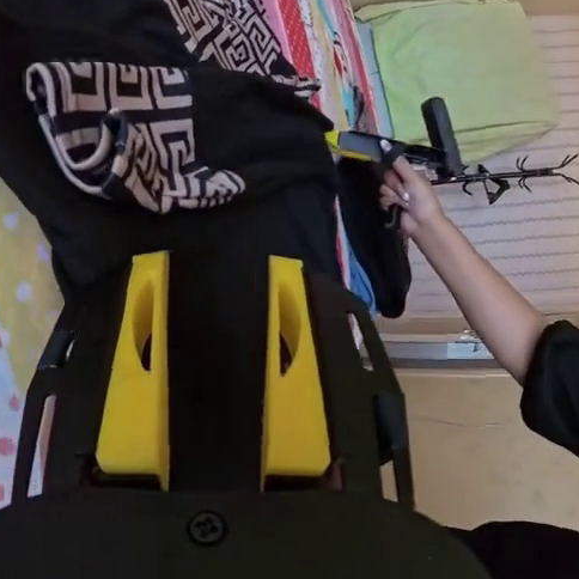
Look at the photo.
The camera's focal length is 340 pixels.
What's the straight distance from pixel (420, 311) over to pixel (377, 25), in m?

The real-world distance between pixel (420, 311) and pixel (377, 25) is approximately 2.37 meters.

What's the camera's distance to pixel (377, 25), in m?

The camera is separated from pixel (377, 25) by 1.91 meters.

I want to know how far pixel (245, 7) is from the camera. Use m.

Along the camera's viewing axis, pixel (245, 7) is 0.35 meters out.

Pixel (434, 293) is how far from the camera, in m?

From where the picture was taken, pixel (434, 293) is about 2.95 meters away.

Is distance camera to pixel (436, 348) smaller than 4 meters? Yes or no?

yes

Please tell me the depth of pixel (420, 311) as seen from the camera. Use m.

Looking through the camera, pixel (420, 311) is about 3.05 meters away.

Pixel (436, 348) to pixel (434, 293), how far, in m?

Going straight from pixel (436, 348) to pixel (434, 293) covers 0.75 meters.

